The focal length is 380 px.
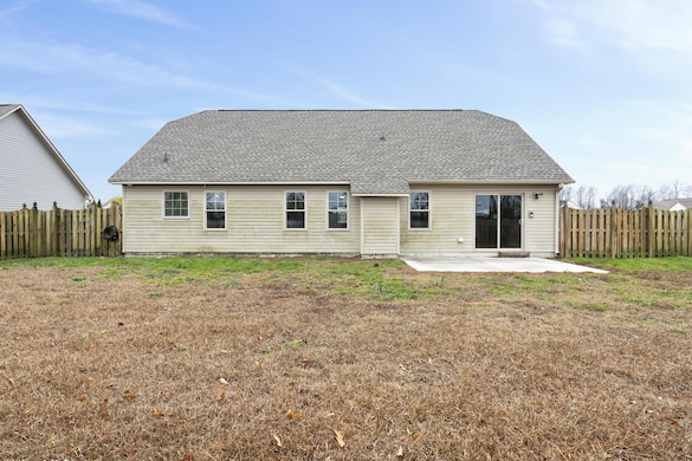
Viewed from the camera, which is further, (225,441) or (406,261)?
(406,261)

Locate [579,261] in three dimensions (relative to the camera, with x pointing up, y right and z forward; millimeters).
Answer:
(-1063, 7881, 12771)

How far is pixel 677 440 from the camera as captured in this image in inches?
93.3

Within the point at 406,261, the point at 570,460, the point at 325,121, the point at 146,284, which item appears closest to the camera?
the point at 570,460

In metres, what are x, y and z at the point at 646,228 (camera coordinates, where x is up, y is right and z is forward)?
(0.06, 10.96, 13.81)

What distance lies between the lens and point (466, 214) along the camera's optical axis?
14315 millimetres

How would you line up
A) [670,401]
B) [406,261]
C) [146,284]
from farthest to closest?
[406,261]
[146,284]
[670,401]

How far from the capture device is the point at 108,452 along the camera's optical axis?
2177 mm

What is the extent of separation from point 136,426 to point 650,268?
42.9 ft

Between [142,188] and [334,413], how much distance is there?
46.8ft

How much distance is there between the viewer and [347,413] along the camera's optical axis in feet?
8.66

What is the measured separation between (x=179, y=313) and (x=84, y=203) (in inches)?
1043

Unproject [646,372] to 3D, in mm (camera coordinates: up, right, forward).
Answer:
(-1301, 2739, 3433)

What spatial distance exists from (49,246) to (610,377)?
16.9m

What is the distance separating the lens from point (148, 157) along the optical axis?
15235 millimetres

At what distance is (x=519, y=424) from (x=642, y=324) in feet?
12.6

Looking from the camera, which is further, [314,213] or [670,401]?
[314,213]

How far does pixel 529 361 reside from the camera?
3681 mm

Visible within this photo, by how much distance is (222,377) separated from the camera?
10.7 feet

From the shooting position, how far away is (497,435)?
7.84 ft

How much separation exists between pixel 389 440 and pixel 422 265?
947cm

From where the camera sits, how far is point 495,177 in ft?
45.8

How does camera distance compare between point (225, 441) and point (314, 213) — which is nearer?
point (225, 441)
